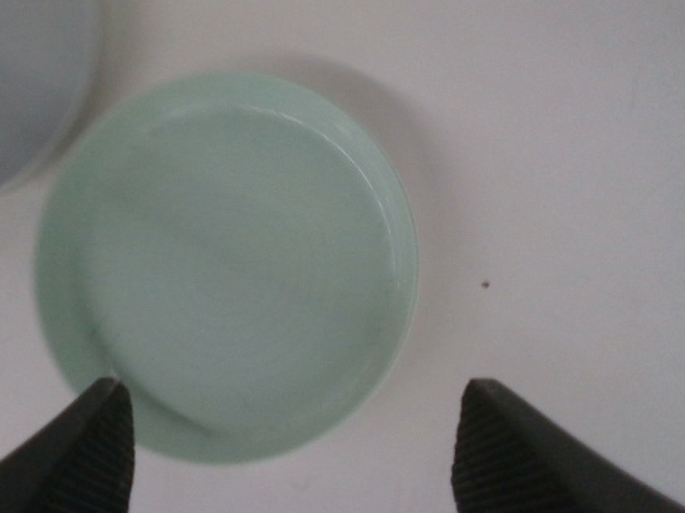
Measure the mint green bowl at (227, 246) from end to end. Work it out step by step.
Actual size ≈ 18.2 cm
Edges: (226, 74), (226, 462)
Apparent size = 462 - 74 = 388 px
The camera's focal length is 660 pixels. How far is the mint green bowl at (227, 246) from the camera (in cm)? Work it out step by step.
Depth = focal length * actual size / apparent size = 660 * 18.2 / 388 = 31.0 cm
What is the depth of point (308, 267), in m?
0.313
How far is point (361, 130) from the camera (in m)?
0.303
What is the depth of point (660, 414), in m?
0.275
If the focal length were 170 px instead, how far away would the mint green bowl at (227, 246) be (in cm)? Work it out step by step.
Depth = focal length * actual size / apparent size = 170 * 18.2 / 388 = 8.0 cm
